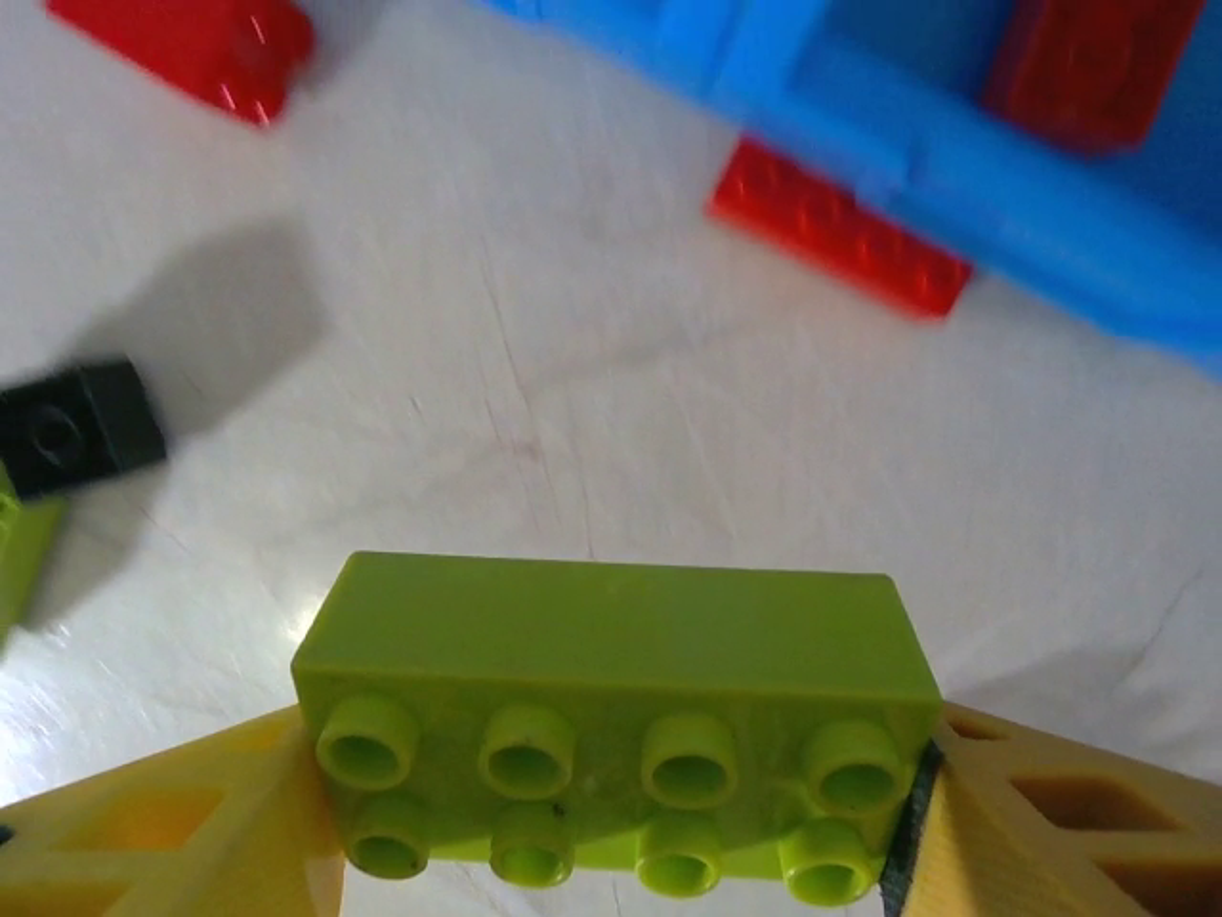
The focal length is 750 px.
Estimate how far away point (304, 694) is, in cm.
7.5
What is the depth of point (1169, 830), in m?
0.062
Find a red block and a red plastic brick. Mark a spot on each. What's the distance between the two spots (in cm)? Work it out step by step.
Red block: pixel (231, 52), depth ≈ 16.6 cm
Red plastic brick: pixel (778, 201), depth ≈ 17.3 cm
Gap in the image plane ≈ 12.7 cm
Depth gap = 17.3 − 16.6 = 0.7 cm
Straight-line distance = √(gap in the image plane² + depth gap²) = √(12.7² + 0.7²) = 12.7 cm
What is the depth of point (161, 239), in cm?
20.2
